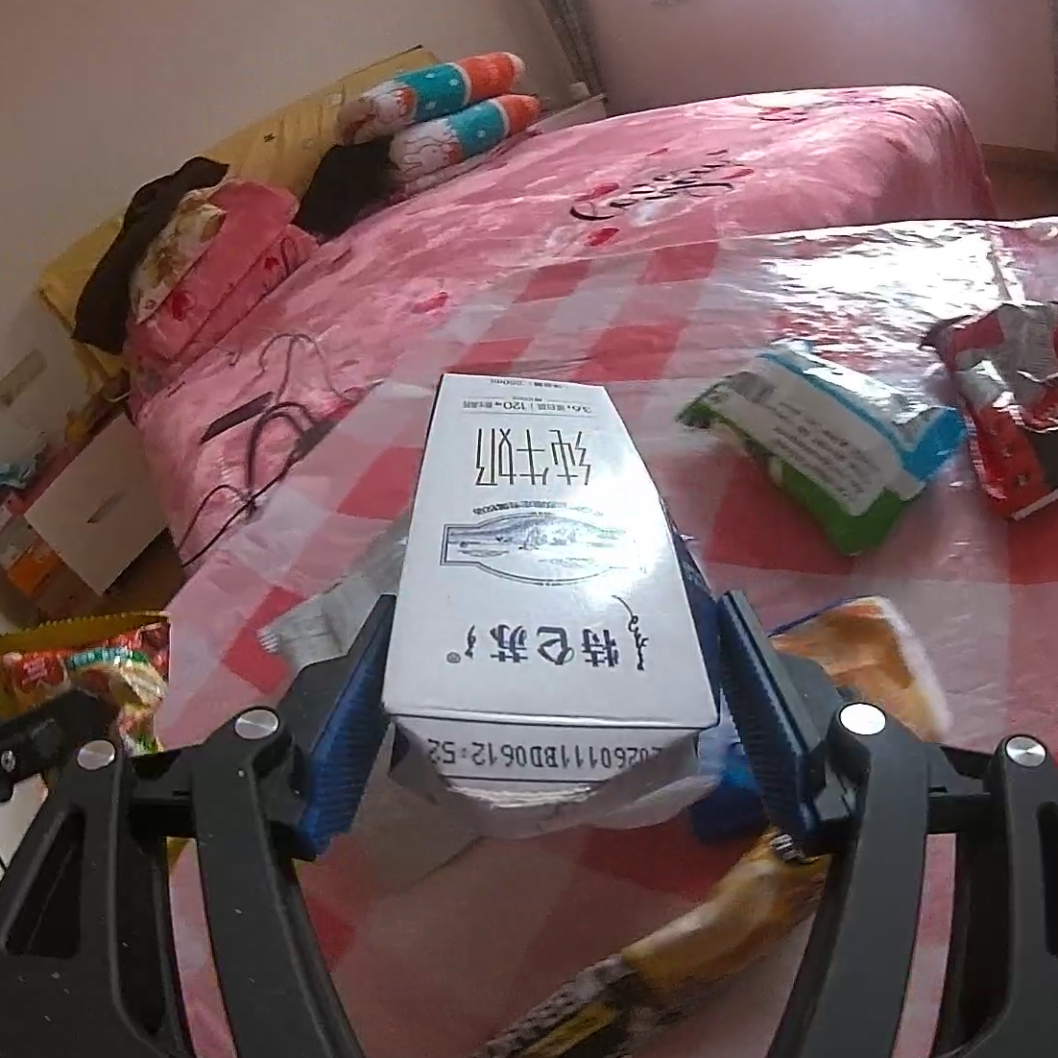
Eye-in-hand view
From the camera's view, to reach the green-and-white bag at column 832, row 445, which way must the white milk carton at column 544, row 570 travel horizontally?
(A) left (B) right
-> (B)
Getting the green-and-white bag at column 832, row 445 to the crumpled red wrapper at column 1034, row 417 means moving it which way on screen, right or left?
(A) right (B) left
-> (A)
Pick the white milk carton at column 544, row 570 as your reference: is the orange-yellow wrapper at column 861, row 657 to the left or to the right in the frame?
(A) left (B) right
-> (B)
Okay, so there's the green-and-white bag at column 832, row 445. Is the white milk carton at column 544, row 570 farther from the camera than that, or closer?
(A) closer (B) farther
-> (A)
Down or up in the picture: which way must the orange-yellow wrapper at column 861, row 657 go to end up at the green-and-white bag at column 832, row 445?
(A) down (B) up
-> (B)
